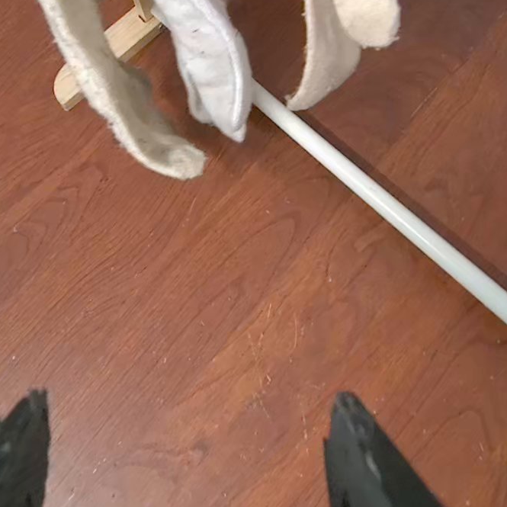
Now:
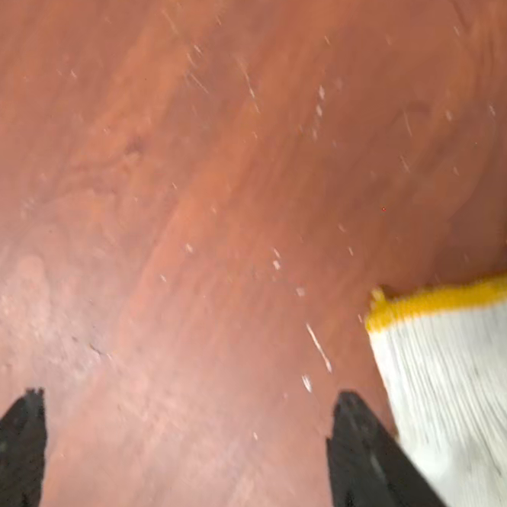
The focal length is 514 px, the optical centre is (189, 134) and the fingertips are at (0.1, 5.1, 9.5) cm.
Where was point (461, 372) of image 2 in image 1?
out of view
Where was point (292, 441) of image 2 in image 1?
out of view
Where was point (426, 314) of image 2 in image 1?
out of view
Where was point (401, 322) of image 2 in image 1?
out of view
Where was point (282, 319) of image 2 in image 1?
out of view
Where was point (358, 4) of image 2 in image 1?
[404, 391]
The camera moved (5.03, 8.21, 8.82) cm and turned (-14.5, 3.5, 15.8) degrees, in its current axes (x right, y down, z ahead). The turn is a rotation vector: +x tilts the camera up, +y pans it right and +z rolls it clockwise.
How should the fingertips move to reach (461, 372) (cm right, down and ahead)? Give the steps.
In image 1: out of view, so can't triangulate
Depth by eye ~ 20.2 cm
Right of the camera ~ 10.8 cm
Down from the camera ~ 8.8 cm
Offset = (right, down, depth) - fingertips = (10.8, 8.8, 20.2) - (0.1, 5.1, 9.5) = (10.7, 3.7, 10.7) cm
Is that point where the fingertips would close? no
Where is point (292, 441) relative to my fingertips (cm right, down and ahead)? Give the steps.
In image 1: out of view, so can't triangulate
Depth by eye ~ 22.3 cm
Right of the camera ~ 4.5 cm
Down from the camera ~ 12.5 cm
Offset = (right, down, depth) - fingertips = (4.5, 12.5, 22.3) - (0.1, 5.1, 9.5) = (4.4, 7.4, 12.8) cm
Is that point where the fingertips would close? no
